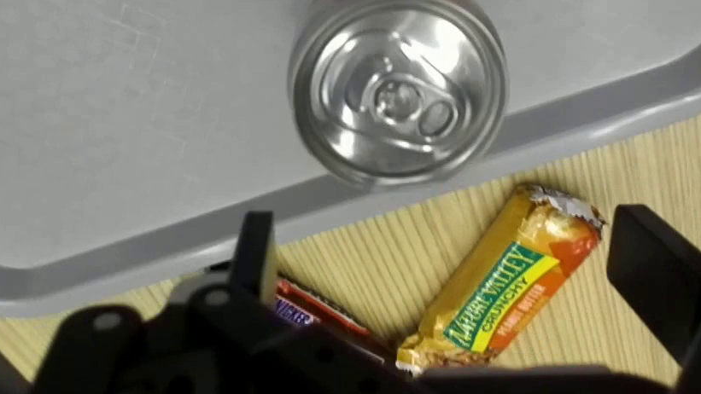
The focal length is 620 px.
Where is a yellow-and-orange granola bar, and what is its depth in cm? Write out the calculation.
Position in the image: (504, 281)
Endpoints: (462, 260), (536, 314)
Size in the image = sqrt((536 - 462)^2 + (314 - 260)^2) = 92 px
Actual size ≈ 4.2 cm
Distance from the camera = focal length * actual size / size in the image = 620 * 4.2 / 92 = 28.3 cm
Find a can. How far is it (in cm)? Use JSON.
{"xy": [396, 94], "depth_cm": 15.4}
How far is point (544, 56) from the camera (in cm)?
26.0
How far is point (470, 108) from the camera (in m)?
0.156
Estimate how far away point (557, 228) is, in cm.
27.7
